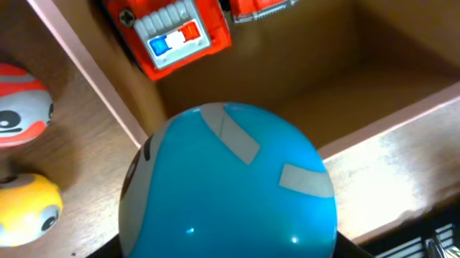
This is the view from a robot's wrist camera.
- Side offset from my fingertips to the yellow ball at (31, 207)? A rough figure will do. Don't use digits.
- sixteen centimetres to the left
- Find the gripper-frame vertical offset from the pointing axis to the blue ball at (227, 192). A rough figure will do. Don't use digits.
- three centimetres up
